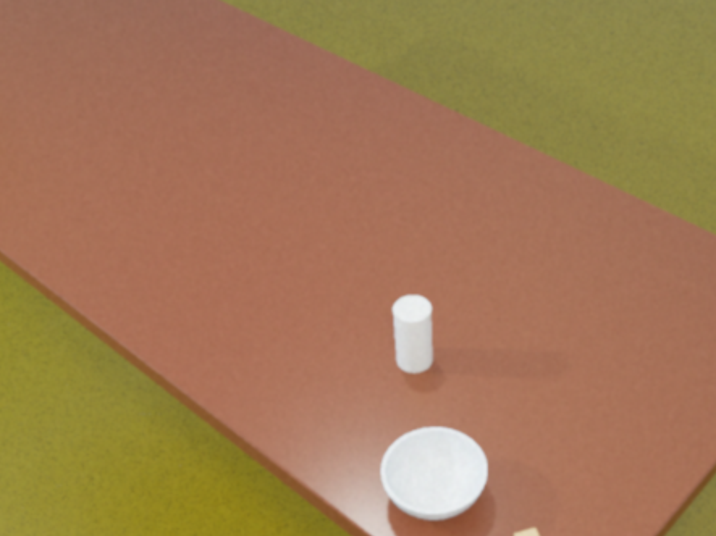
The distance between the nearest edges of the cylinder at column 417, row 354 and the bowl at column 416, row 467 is 10.9 cm.
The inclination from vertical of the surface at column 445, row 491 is 90 deg.
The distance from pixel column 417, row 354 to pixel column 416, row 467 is 13.5 cm.
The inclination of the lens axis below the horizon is 42 deg.
